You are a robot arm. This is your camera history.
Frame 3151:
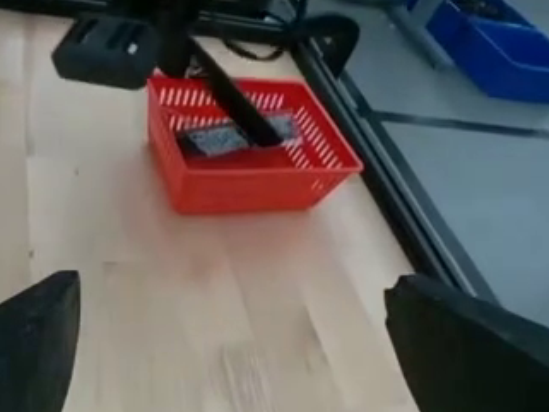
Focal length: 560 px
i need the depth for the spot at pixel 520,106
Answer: 296.6 cm.
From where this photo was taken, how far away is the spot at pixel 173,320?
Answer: 34.4 cm.
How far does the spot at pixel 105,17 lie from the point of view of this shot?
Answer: 28.8 cm.
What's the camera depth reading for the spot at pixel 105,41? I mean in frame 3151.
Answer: 27.8 cm.
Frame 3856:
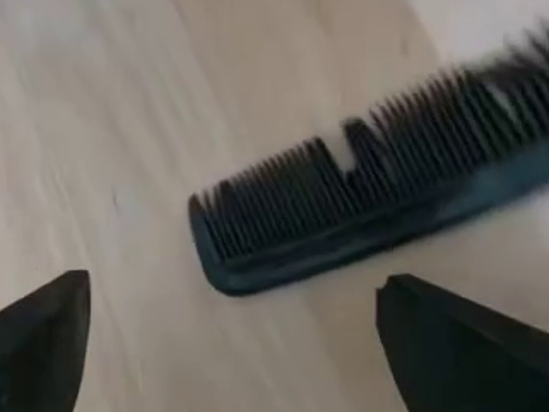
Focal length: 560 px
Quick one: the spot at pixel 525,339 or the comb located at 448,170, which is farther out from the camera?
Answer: The comb located at 448,170.
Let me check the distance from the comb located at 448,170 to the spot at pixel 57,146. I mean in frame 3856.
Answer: 9.6 cm.
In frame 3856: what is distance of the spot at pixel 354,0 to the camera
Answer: 12.8 cm.
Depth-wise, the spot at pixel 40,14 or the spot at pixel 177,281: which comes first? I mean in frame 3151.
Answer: The spot at pixel 177,281.
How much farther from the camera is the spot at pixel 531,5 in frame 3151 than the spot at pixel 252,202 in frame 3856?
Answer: 413.2 cm.
